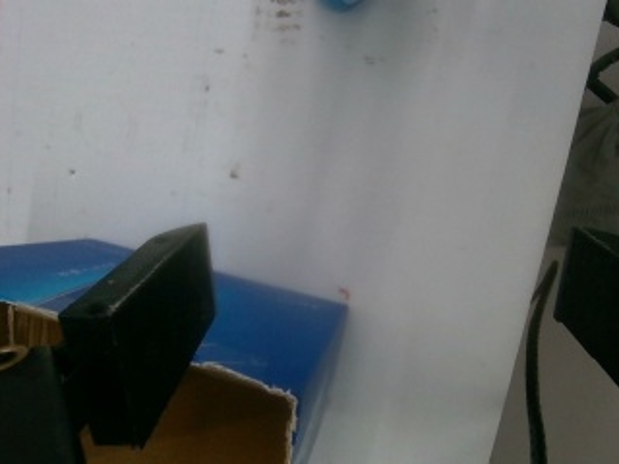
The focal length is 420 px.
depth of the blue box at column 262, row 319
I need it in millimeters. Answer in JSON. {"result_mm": 263}
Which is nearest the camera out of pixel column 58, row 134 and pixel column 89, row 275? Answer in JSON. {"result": "pixel column 89, row 275"}
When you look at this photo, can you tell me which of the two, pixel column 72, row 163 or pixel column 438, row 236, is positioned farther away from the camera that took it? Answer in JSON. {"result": "pixel column 72, row 163"}
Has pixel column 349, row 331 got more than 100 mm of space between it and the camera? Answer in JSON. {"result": true}
